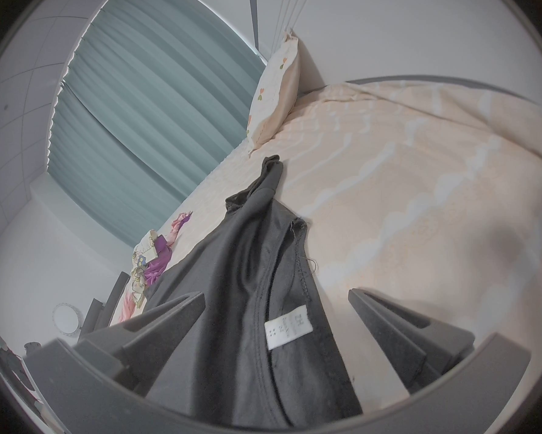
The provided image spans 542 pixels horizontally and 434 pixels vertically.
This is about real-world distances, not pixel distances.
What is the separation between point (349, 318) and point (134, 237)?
3.105 metres

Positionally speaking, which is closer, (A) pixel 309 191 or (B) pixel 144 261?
(A) pixel 309 191

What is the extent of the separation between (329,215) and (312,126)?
0.938ft

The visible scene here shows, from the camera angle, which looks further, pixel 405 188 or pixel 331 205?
pixel 331 205

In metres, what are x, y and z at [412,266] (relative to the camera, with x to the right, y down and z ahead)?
(0.083, 0.030, 0.071)

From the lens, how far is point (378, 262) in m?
0.089

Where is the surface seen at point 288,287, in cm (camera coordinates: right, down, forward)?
(1.4, 5.6, 11.8)

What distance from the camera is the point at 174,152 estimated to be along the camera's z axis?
1.405 metres

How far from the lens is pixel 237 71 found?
1038 millimetres

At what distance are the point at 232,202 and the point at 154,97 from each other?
1.693 m

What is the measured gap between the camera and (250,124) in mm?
529

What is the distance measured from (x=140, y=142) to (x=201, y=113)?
2.471 feet

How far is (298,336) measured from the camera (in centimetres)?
8.5

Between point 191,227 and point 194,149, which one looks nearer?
point 191,227

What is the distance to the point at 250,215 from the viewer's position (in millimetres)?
189

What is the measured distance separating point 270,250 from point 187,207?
34.22 inches

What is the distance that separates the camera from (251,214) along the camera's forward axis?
0.190 meters

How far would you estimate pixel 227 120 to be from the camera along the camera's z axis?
129.6cm

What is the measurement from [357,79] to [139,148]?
77.88 inches

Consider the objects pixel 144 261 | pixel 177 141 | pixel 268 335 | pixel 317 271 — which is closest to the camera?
pixel 268 335

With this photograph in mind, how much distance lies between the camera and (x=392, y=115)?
16.2cm

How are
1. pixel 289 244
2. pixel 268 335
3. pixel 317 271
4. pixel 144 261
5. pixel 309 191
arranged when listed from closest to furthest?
pixel 268 335, pixel 317 271, pixel 289 244, pixel 309 191, pixel 144 261

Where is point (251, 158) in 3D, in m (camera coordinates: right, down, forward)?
(-0.064, -0.188, 0.491)
